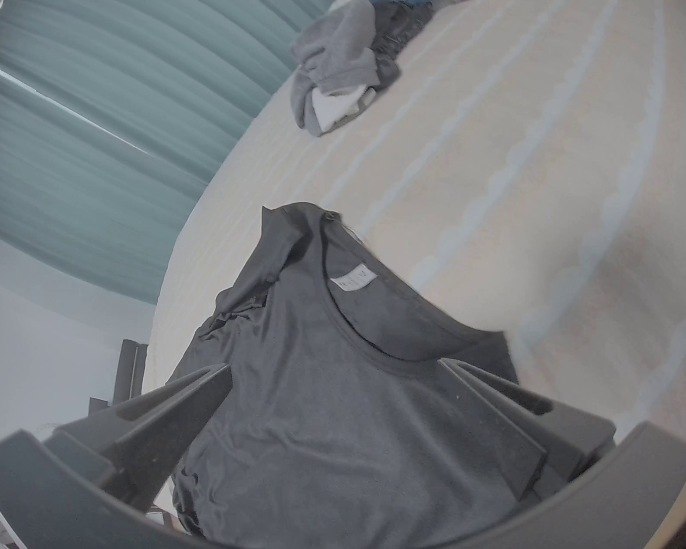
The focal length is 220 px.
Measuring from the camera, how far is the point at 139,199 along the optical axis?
1249 mm

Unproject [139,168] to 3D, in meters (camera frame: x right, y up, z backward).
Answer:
(-1.427, 0.718, -1.097)

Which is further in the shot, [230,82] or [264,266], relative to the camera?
[230,82]

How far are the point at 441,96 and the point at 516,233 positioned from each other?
179 millimetres

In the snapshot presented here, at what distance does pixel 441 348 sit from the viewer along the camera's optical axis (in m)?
0.13

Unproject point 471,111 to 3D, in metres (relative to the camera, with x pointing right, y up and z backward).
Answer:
(0.123, 0.149, -0.163)

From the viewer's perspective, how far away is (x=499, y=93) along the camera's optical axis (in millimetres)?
145

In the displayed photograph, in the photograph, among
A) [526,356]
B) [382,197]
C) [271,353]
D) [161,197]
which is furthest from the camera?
[161,197]

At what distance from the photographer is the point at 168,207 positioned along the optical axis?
1.40m

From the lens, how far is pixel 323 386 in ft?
0.58

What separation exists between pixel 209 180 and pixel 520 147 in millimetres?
1778

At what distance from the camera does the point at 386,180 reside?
208mm

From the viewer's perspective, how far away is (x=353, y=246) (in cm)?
20.0

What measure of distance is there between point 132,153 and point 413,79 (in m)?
1.79

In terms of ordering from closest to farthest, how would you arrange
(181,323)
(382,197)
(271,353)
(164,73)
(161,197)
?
1. (382,197)
2. (271,353)
3. (181,323)
4. (164,73)
5. (161,197)

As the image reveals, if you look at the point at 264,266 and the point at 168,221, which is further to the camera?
the point at 168,221

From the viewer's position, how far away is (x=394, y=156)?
0.21 metres

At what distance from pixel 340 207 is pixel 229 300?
197 mm

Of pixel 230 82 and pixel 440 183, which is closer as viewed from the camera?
pixel 440 183

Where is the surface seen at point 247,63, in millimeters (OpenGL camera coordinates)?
(-557, 1255, -931)

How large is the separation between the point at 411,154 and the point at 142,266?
8.019 feet

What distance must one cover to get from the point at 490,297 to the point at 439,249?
4.9cm

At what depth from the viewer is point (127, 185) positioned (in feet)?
3.73
